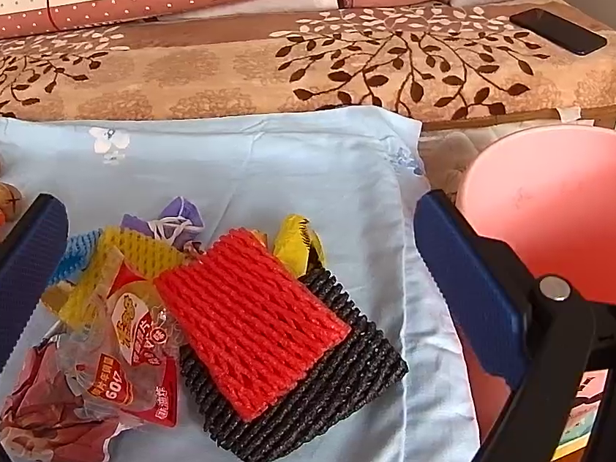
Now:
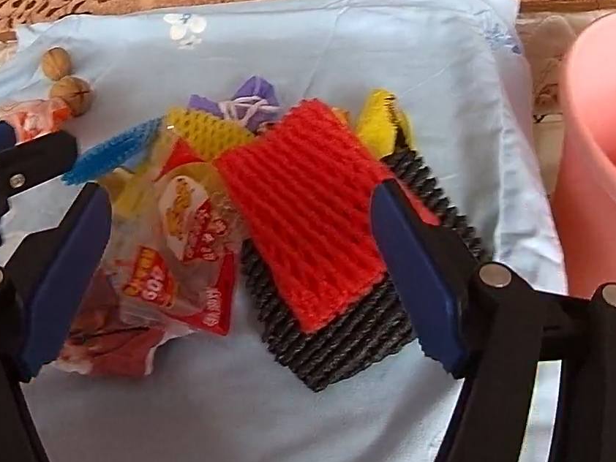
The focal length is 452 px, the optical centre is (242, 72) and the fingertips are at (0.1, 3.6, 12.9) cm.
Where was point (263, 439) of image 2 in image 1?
out of view
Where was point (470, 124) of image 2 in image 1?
[375, 243]
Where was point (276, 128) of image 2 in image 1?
[207, 251]
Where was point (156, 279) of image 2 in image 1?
[116, 381]
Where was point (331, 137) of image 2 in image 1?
[257, 261]
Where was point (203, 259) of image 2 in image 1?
[148, 363]
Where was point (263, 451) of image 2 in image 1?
out of view
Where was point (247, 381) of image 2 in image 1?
out of view
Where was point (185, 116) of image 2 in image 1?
[120, 235]
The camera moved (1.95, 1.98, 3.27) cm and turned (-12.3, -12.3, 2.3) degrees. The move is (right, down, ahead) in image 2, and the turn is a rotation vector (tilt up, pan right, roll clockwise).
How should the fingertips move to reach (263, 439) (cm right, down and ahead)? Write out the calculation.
In image 1: out of view, so can't triangulate
Depth ≈ 13.3 cm
Right of the camera ≈ 0.8 cm
Down from the camera ≈ 14.4 cm
Offset = (right, down, depth) - fingertips = (0.8, 14.4, 13.3) - (0.1, 3.6, 12.9) = (0.7, 10.8, 0.4) cm
Between the fingers? no
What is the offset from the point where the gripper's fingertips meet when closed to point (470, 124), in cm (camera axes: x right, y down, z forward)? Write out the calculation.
In image 1: (375, 243)
Lens distortion: too large to triangulate
Depth ≈ 24.5 cm
Right of the camera ≈ 13.6 cm
Down from the camera ≈ 3.1 cm
Offset = (right, down, depth) - fingertips = (13.6, 3.1, 24.5) - (0.1, 3.6, 12.9) = (13.5, -0.5, 11.6) cm
Between the fingers? no
